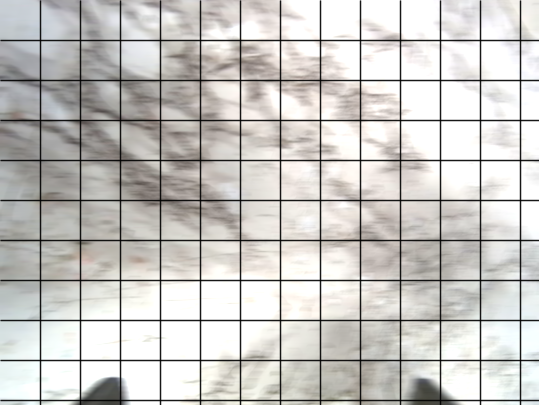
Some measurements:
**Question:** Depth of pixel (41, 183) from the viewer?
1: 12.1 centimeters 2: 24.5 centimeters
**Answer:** 1

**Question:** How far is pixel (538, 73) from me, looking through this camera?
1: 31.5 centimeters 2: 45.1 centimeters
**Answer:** 2

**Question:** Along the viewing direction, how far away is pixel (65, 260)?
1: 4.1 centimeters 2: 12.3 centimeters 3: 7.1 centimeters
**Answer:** 2

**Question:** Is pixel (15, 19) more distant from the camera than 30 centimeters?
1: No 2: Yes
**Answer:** 1

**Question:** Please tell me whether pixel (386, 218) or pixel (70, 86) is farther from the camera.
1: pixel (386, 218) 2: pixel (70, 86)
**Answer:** 1

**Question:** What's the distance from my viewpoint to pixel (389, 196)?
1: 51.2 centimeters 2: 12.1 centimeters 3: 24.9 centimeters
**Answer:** 3

